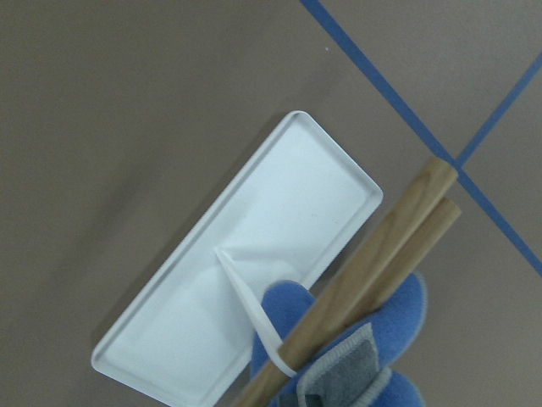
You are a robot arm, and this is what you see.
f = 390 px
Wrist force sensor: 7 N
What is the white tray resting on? The white tray is on a grey-brown surface.
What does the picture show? A white rectangular tray on a grey-brown surface with blue lines, with two wooden rods, a thin white pointed piece and a soft blue and grey item at the lower part of the view.
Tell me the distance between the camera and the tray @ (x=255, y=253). 29.4 cm
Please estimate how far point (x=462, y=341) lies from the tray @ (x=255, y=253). 24.3 cm
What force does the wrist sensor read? The wrist force sensor reads 7 N.
